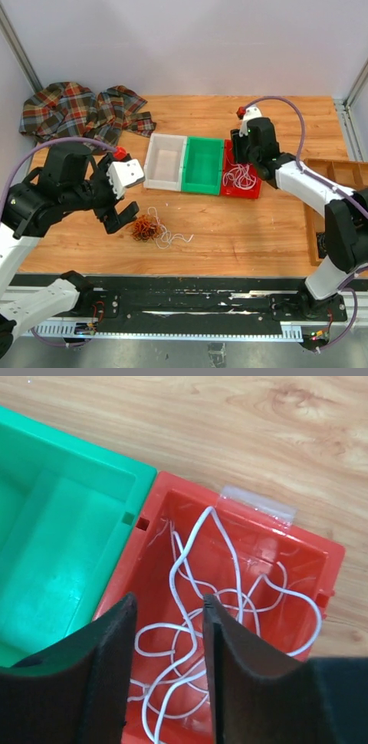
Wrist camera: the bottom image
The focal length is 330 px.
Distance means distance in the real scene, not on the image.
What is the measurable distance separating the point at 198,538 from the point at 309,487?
10.3 cm

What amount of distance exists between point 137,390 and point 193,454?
7.8cm

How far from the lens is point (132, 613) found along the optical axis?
12.6 cm

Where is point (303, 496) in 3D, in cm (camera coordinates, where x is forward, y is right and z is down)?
(27.4, 10.0, -5.3)

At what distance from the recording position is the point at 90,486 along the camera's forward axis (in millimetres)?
263

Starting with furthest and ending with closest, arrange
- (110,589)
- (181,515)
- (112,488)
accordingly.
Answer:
1. (112,488)
2. (181,515)
3. (110,589)

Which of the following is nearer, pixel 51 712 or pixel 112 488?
pixel 51 712

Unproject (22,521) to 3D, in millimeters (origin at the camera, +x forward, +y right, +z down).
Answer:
(272, -134, -31)

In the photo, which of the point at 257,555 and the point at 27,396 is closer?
the point at 257,555

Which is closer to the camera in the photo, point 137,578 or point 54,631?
point 137,578

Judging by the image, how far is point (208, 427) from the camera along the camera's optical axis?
0.928ft

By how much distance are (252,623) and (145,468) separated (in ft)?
0.463

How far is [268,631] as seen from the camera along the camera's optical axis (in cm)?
23.8

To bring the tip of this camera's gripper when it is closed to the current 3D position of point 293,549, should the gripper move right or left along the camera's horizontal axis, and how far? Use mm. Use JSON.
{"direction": "right", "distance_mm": 73}

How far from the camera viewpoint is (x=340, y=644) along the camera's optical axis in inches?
10.16

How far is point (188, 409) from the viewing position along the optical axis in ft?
0.936

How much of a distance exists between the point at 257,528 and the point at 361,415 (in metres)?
0.175

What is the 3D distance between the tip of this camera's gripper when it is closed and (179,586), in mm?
112

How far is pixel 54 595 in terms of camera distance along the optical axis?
0.265 m

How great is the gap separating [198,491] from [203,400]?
13.5 cm

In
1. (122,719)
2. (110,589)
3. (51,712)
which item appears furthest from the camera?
(110,589)

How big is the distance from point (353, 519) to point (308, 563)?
9.4cm

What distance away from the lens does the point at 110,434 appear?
0.284 meters

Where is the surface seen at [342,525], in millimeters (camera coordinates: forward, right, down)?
(270, 130, -29)

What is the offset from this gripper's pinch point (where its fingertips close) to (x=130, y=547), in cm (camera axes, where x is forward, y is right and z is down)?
(4.2, -2.5, -2.6)

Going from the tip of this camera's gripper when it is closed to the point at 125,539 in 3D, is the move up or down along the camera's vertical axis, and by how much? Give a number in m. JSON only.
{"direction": "up", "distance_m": 0.031}

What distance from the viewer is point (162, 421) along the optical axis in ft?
0.933
